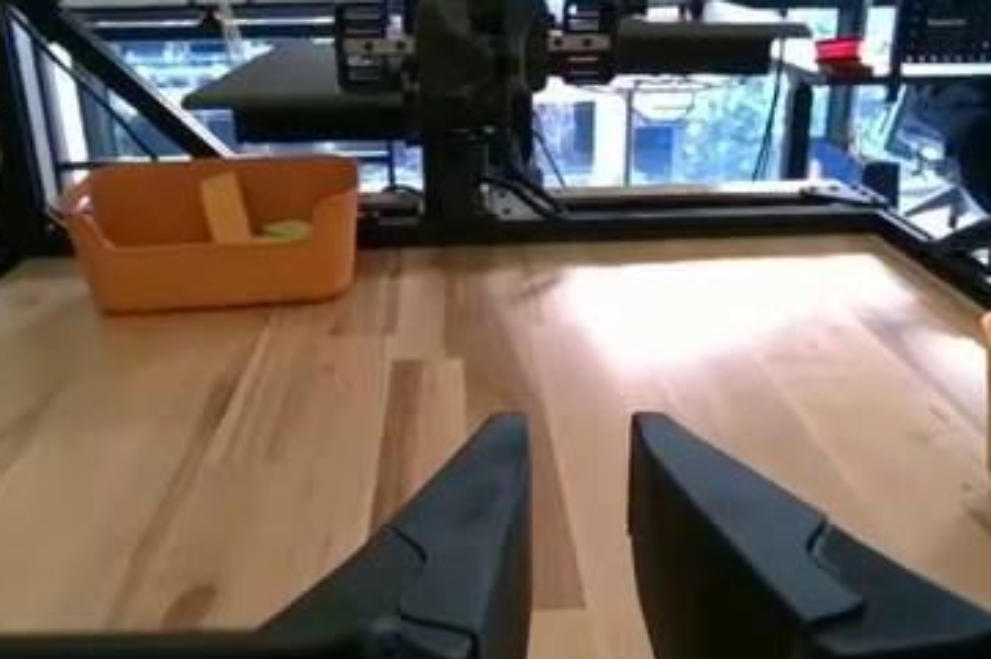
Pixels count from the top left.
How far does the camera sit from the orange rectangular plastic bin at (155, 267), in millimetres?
roughly 598 millimetres
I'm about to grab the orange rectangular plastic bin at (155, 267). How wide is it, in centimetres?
roughly 18.7 centimetres
